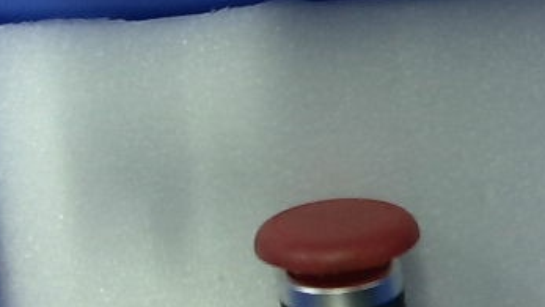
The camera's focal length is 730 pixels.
<question>Would the red cap at (343,241) make it through a 2 cm-wide passage?
Options: Yes | No</question>
<answer>No</answer>
<question>What distance is the red cap at (343,241) from the camera at?
Options: 22.9 cm | 15.9 cm</question>
<answer>15.9 cm</answer>
